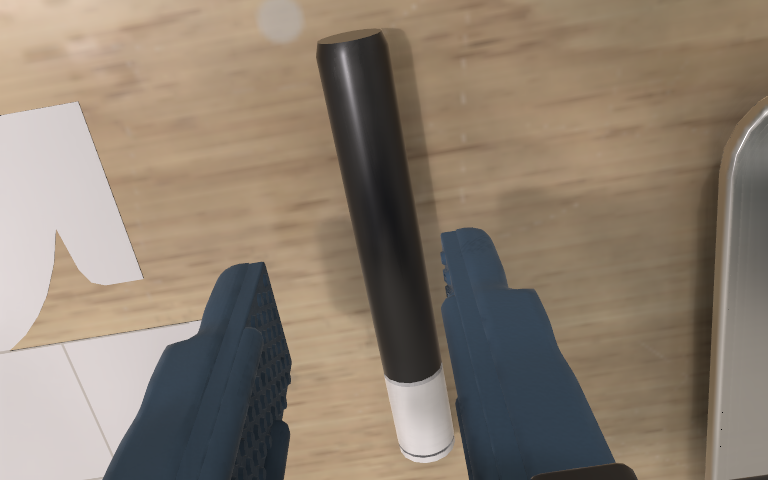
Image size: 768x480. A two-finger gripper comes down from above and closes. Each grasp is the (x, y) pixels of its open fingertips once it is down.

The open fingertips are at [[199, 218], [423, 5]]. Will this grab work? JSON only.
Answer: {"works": false, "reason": "off_balance"}

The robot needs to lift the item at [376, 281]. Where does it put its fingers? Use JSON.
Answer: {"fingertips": [[321, 272], [466, 248]]}

